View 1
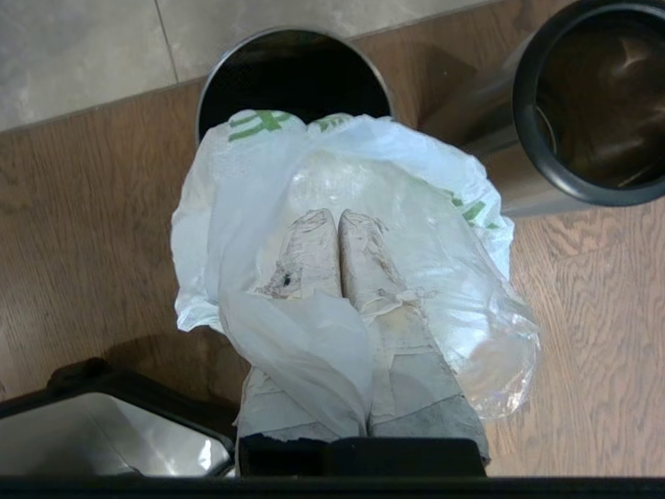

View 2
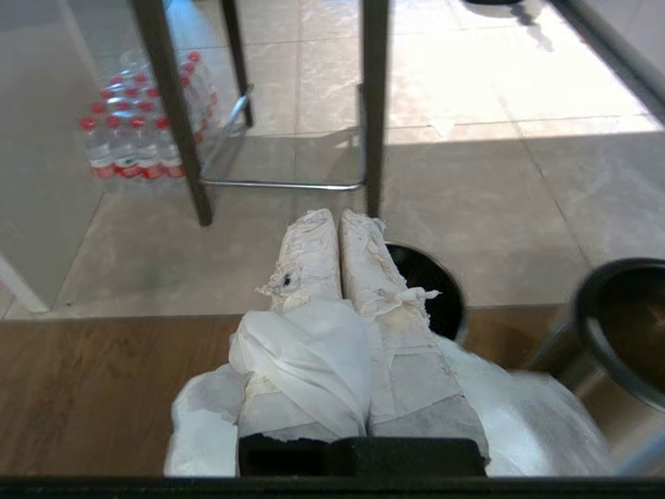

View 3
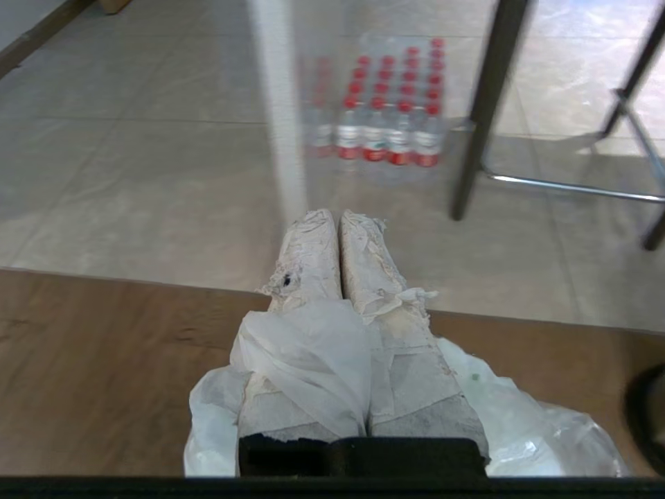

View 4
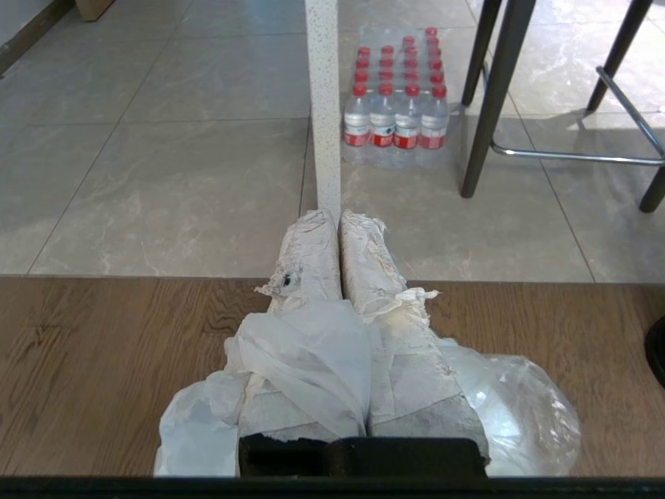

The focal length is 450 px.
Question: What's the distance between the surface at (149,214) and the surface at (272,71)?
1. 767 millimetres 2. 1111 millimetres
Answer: 1.

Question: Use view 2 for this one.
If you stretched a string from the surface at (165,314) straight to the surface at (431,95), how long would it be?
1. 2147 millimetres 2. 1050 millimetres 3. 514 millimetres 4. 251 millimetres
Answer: 2.

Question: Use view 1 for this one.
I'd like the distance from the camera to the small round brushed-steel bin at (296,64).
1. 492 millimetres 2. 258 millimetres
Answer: 1.

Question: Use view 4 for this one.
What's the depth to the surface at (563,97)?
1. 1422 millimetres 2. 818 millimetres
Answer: 1.

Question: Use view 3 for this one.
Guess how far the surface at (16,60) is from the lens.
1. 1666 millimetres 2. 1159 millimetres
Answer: 1.

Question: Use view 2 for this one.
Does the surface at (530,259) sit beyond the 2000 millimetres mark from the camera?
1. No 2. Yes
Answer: 1.

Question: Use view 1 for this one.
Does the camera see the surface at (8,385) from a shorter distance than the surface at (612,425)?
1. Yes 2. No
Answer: 1.

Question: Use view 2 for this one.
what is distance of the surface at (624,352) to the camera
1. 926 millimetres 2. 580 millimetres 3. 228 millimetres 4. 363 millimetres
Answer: 2.

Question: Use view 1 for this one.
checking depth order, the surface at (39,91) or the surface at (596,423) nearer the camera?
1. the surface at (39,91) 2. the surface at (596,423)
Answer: 1.

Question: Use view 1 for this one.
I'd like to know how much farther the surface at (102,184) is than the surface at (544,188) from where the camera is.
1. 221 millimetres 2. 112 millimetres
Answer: 1.

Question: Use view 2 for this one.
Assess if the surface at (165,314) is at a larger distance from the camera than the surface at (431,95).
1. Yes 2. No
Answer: 2.

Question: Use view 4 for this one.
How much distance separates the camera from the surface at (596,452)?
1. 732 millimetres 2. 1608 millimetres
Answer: 1.

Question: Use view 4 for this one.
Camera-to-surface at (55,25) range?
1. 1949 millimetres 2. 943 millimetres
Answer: 1.

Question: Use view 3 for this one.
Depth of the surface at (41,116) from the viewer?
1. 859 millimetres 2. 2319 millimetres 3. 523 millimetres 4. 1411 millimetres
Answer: 4.

